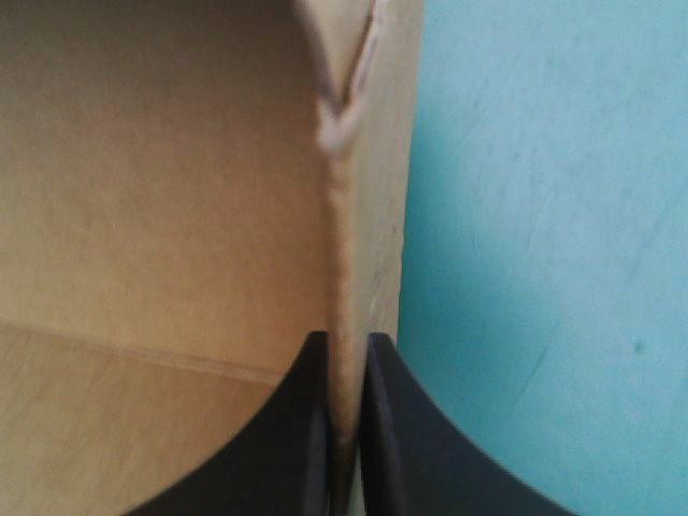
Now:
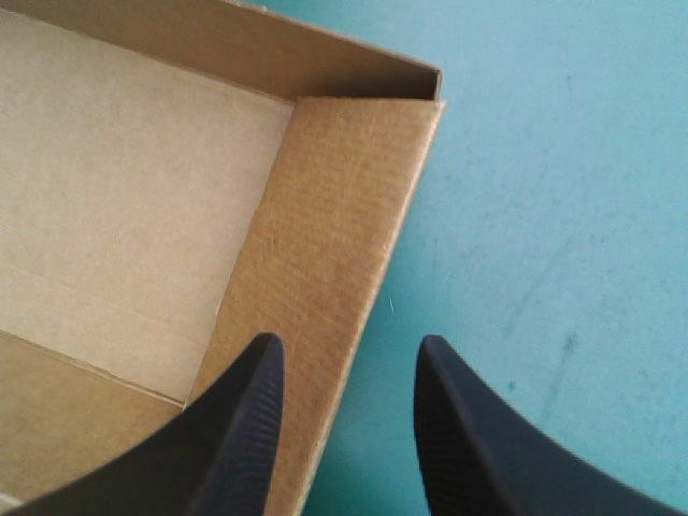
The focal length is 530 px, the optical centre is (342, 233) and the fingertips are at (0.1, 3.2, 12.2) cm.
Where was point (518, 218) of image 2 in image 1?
[647, 114]
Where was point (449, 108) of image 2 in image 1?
out of view
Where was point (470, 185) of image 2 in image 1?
[580, 70]
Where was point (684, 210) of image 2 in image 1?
out of view
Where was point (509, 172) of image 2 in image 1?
[633, 48]
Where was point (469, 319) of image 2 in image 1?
[580, 256]
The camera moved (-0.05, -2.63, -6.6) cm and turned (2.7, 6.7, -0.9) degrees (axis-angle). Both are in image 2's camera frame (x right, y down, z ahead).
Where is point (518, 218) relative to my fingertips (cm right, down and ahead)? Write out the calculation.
In image 1: (647, 114)
Lens distortion: small
With the camera's turn undone = (647, 114) rotated by (-2.7, -6.7, 0.9) degrees = (569, 150)
Parallax in y = 150 − 218 = -68 px
Pixels from centre = 150 − 233 = -83 px
Depth = (focal length × move down − pixels from centre × move ahead) ÷ parallax = (530 × (-2.63) − (-83) × (-6.6)) ÷ (-68) = (-1393.9 − 547.8) ÷ (-68) = -1941.7 ÷ (-68) = 28.6 cm
Right of the camera = (x − centre x) × depth ÷ focal length = (518 − 342) × 28.6 ÷ 530 = 9.5 cm
Down from the camera = (y − centre y) × depth ÷ focal length = (218 − 233) × 28.6 ÷ 530 = -0.8 cm
From the fingertips = (right, down, depth) − fingertips = (9.5, -0.8, 28.6) − (0.1, 3.2, 12.2) = (9.4, -4.0, 16.4) cm
Is that point where the fingertips would close? no
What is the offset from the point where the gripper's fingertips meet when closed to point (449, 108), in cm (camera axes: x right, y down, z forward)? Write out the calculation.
In image 1: out of view, so can't triangulate
Depth by eye ≈ 29.1 cm
Right of the camera = (x − centre x) × depth ÷ focal length = (449 − 342) × 29.1 ÷ 530 = 5.9 cm
Down from the camera = (y − centre y) × depth ÷ focal length = (108 − 233) × 29.1 ÷ 530 = -6.9 cm
From the fingertips = (right, down, depth) − fingertips = (5.9, -6.9, 29.1) − (0.1, 3.2, 12.2) = (5.8, -10.1, 16.9) cm
Is that point where the fingertips would close? no
